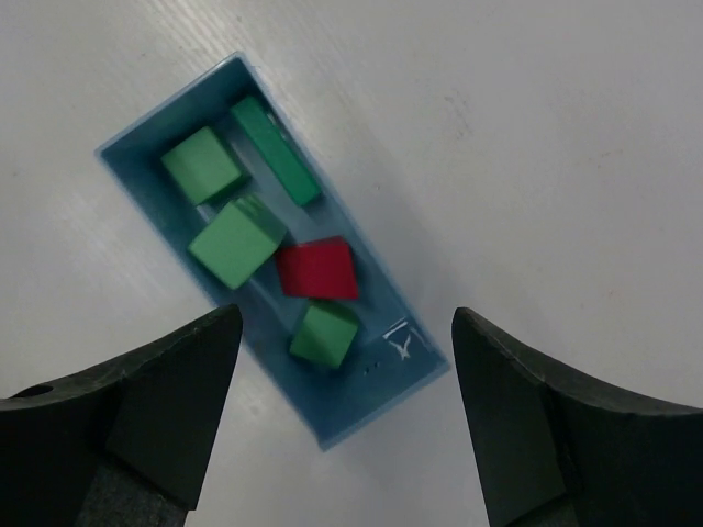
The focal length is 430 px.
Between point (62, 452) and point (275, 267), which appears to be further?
point (275, 267)

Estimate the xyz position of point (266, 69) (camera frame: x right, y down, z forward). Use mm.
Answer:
(-54, -108, 242)

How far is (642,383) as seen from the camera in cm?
29.9

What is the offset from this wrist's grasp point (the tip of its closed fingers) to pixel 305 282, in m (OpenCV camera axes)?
(-0.025, -0.007, 0.091)

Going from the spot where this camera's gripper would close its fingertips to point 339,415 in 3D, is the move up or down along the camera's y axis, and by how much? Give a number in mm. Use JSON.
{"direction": "down", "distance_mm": 59}

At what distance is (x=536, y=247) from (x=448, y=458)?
0.15m

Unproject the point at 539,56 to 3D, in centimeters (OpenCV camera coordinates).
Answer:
(10.6, -12.1, 25.4)

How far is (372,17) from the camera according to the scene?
0.24 metres

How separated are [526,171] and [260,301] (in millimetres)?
181

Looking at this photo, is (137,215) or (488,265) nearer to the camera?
(137,215)

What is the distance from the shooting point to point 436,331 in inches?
10.97

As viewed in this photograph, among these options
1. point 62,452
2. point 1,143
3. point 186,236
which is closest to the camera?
point 62,452

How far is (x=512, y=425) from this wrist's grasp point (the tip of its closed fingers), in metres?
0.07

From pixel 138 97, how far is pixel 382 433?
0.25 metres

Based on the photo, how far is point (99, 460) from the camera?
0.233 ft

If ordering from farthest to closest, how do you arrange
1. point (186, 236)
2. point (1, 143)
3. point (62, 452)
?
point (1, 143), point (186, 236), point (62, 452)

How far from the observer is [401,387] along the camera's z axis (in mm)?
210

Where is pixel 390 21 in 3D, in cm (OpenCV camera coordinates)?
(1.7, -13.6, 24.3)

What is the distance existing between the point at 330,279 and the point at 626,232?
197 millimetres

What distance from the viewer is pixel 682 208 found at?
278mm

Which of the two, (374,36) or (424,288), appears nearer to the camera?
(374,36)

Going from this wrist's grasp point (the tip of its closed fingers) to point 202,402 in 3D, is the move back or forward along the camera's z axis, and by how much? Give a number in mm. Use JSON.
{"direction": "back", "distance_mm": 34}

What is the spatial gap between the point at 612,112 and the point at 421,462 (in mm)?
259

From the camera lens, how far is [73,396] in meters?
0.07

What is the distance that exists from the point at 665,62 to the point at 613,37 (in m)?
0.04

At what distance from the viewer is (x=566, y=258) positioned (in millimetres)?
278

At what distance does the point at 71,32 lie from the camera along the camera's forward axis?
0.23 meters
